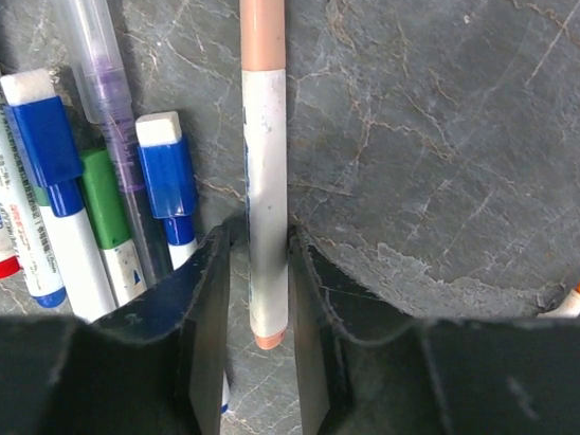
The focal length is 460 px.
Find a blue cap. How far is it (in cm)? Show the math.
Pixel: (166, 164)
Edges: (163, 145), (175, 216)
Size in the image = √((175 − 163)² + (216 − 145)²) = 72 px
Physical size ≈ 2.2 cm
Depth = focal length × physical size / size in the image = 460 × 2.2 / 72 = 14.1 cm
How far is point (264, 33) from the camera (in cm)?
12.1
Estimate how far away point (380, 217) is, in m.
0.150
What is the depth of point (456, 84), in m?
0.136
